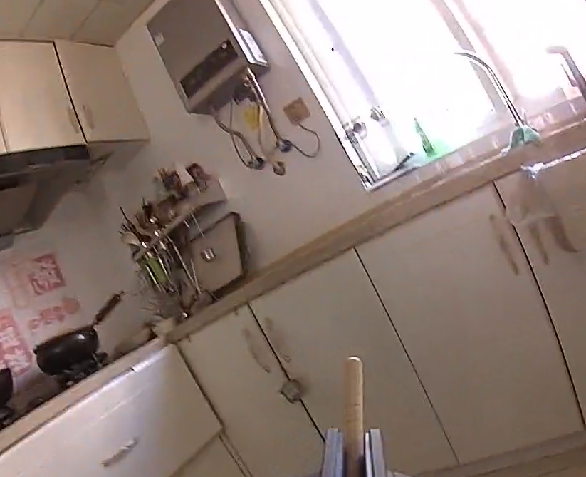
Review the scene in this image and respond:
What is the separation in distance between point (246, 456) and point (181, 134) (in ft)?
4.452

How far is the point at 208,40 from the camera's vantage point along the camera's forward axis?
62.41 inches

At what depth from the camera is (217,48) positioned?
157.2 centimetres

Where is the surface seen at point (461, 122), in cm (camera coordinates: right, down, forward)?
(56.6, -42.7, 142.5)

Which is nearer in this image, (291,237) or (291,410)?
(291,410)

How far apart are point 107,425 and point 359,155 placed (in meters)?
1.231

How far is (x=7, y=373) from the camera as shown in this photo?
1091 mm

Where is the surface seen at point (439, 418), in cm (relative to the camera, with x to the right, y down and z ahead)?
(38.0, 46.2, 102.3)

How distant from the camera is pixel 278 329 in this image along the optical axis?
3.928ft

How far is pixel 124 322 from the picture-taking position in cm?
190.6

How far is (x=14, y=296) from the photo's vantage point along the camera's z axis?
60.13 inches

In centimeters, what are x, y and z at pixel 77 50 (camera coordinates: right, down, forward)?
(-105.3, -95.7, 180.9)

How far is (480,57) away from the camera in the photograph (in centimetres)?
134.0

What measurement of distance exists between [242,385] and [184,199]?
861mm

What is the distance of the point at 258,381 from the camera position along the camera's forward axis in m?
1.260

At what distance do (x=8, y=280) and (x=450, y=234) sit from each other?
5.392 feet

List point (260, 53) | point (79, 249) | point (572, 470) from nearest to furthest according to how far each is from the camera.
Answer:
point (572, 470)
point (260, 53)
point (79, 249)

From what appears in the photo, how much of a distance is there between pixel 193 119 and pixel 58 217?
76.4cm

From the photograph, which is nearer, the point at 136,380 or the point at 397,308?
the point at 397,308

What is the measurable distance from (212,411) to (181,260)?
2.278ft

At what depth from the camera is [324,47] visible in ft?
5.387

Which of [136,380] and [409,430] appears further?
[136,380]

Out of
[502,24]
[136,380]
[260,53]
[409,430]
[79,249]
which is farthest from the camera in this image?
[79,249]
